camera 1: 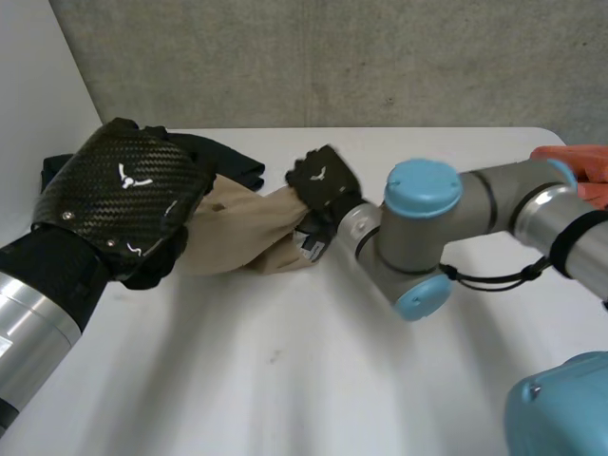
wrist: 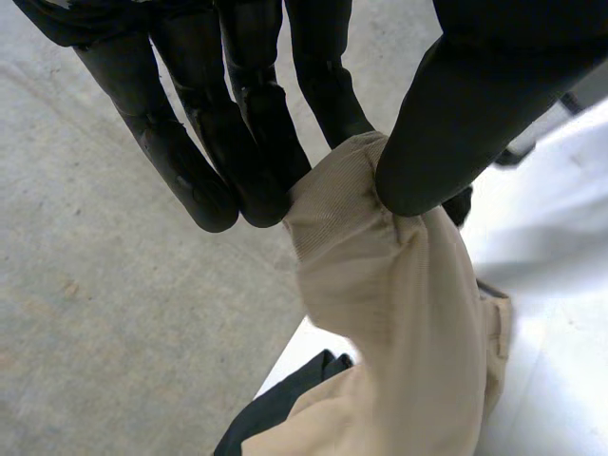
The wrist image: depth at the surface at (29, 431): 62 centimetres.
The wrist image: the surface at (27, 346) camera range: 64 centimetres.
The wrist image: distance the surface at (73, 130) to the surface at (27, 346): 39 centimetres.
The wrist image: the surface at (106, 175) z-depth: 71 centimetres.
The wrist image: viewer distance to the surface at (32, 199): 66 centimetres.
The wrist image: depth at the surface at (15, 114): 66 centimetres.
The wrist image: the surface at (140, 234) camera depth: 72 centimetres.
